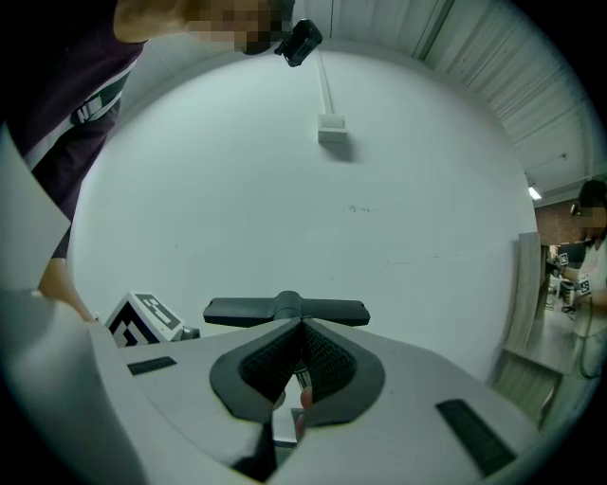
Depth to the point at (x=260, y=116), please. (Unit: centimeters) Approximately 44 cm.
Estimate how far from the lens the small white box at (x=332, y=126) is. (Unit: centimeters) Approximately 39 cm.
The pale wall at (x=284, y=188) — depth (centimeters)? Approximately 39 cm.
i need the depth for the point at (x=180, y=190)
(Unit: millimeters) Approximately 408 mm.
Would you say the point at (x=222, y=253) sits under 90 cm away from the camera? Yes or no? Yes.
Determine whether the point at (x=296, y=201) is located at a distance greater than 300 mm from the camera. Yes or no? Yes.
